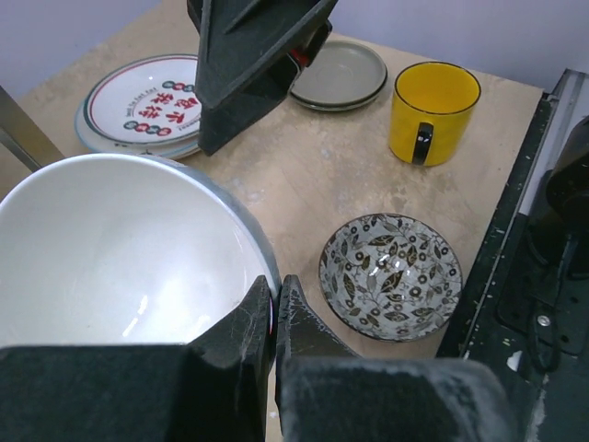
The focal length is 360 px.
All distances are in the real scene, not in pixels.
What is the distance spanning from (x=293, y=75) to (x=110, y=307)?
7.29 inches

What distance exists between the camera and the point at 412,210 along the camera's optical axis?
0.40m

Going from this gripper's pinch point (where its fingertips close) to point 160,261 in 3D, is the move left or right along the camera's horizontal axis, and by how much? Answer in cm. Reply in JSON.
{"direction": "left", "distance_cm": 5.5}

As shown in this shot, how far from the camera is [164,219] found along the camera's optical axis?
154 millimetres

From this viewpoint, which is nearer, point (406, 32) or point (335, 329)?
point (335, 329)

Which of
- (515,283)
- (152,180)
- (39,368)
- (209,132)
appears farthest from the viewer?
(515,283)

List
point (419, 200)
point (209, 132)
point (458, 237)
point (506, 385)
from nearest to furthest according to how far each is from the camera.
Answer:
point (209, 132) < point (506, 385) < point (458, 237) < point (419, 200)

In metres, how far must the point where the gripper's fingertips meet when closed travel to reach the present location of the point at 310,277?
0.22

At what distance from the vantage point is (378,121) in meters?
0.48

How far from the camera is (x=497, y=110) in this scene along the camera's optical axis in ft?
1.55

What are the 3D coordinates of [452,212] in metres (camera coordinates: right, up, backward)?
(0.169, 0.013, -0.394)

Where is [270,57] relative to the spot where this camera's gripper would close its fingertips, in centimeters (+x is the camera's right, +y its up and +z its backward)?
(-0.6, 10.3, -2.0)

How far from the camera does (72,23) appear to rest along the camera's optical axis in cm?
60.1

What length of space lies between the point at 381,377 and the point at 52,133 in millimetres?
621

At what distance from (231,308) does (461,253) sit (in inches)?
11.26

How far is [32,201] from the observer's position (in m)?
0.13

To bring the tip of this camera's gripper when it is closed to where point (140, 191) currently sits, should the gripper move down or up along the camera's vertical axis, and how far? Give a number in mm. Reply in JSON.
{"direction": "up", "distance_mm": 38}

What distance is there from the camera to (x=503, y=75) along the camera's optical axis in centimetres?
53.1

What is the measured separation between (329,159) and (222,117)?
0.21 meters

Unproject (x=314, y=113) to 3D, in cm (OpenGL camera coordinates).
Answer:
(2.1, 15.2, -49.4)

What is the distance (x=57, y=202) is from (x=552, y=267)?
1.273ft

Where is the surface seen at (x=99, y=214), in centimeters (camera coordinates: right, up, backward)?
(-8.3, 0.4, -14.8)

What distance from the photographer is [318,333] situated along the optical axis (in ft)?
0.28

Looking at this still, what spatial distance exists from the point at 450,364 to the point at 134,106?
1.766 feet

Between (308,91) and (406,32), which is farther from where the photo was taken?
(406,32)

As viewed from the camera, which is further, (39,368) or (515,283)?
(515,283)

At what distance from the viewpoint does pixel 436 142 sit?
1.252ft
